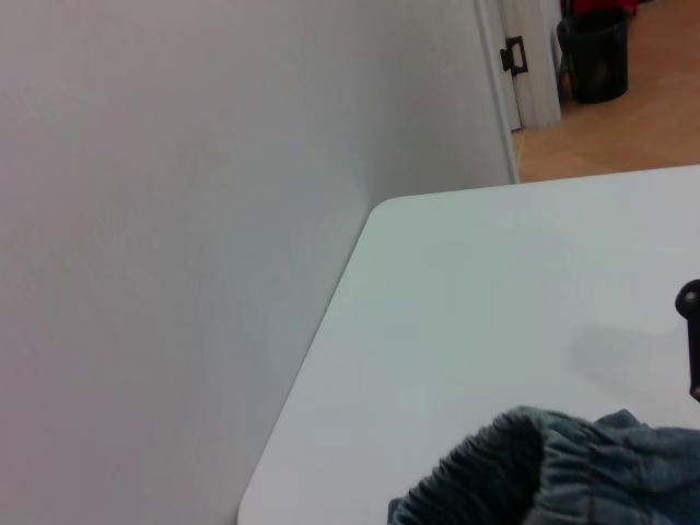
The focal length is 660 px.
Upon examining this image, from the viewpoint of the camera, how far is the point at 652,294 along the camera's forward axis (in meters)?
0.499

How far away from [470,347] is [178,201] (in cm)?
24.7

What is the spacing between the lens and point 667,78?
2089 mm

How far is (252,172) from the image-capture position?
0.512 metres

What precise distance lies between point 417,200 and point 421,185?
18.5 centimetres

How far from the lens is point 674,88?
6.666 feet

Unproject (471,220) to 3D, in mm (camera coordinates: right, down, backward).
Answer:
(125, -44, -647)

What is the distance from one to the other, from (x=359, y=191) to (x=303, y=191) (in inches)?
4.94

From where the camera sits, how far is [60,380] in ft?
1.119

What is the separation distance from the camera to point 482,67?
1.249m

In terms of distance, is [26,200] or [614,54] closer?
[26,200]

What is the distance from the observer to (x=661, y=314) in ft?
1.582

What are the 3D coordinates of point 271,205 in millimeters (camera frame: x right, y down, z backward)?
(-57, -49, -535)

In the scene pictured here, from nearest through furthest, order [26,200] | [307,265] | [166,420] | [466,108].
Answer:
[26,200] → [166,420] → [307,265] → [466,108]

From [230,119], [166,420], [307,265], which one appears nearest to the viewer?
[166,420]

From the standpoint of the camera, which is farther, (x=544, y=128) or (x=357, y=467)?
(x=544, y=128)

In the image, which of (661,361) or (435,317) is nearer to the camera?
(661,361)

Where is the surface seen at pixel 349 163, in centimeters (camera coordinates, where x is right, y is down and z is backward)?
(0.7, -10.4, -67.8)

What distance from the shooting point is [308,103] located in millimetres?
603

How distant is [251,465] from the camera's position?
490 millimetres

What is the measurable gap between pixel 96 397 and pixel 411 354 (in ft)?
0.833

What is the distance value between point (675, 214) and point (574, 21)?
178.2cm

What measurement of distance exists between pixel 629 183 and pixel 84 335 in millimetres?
485
